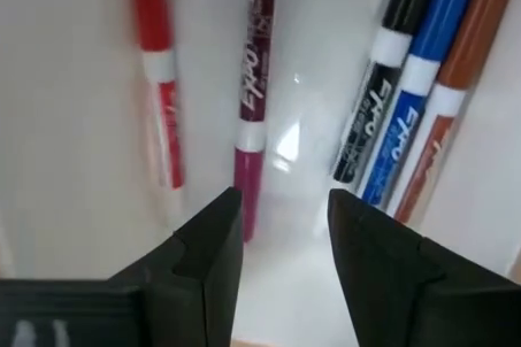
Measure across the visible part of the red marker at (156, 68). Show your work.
Physical span ≈ 1.1 cm
Edges: (145, 70), (174, 66)
Span in pixels = √((174 - 145)² + (70 - 66)²) = 29 px
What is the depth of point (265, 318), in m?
0.201
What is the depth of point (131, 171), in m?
0.152
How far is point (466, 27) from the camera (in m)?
0.117
